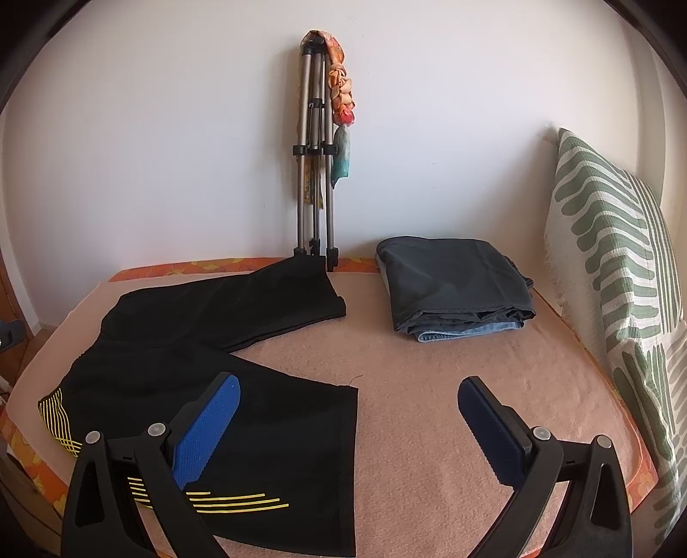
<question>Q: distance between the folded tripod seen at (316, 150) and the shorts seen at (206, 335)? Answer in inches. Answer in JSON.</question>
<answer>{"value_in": 14.7}</answer>
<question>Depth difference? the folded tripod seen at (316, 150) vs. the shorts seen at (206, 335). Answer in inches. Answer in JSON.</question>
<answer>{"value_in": 3.6}</answer>
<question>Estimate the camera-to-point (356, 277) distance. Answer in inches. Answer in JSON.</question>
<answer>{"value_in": 21.1}</answer>
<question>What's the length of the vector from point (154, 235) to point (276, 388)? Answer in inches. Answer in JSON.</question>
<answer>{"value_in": 23.8}</answer>
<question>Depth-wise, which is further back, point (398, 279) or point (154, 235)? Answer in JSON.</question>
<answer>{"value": "point (154, 235)"}</answer>
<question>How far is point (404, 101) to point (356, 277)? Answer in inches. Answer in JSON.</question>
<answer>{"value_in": 15.4}</answer>
